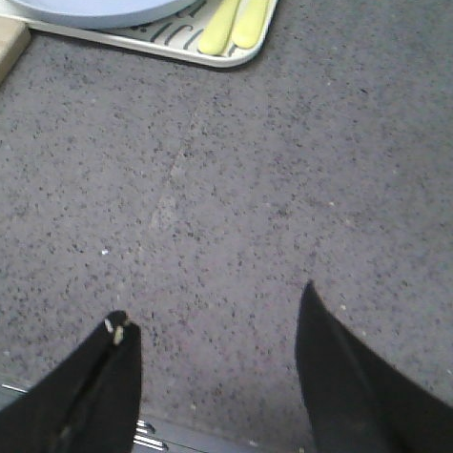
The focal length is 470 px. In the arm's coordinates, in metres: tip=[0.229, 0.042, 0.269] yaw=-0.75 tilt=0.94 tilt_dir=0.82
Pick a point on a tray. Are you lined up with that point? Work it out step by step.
Tray: at (191, 48)
Where the gripper would land if lowered vertically: (219, 437)
Offset right in the image ≈ -0.015 m
Offset up in the image ≈ 0.286 m
Image right, in the arm's axes = (cos(yaw), sin(yaw)) = (cos(-0.75), sin(-0.75)) = (0.732, -0.682)
Image up, in the arm's axes = (-sin(yaw), cos(yaw)) = (0.682, 0.732)
Move = offset right × image right + offset up × image up = -0.015 × (0.732, -0.682) + 0.286 × (0.682, 0.732) = (0.184, 0.220) m
Goal = tip + move = (0.229, 0.042) + (0.184, 0.220) = (0.413, 0.262) m
Length of the move = √(0.184² + 0.220²) = 0.287 m
Lined up (within 0.02 m)? 0.287 ≥ 0.02, so no
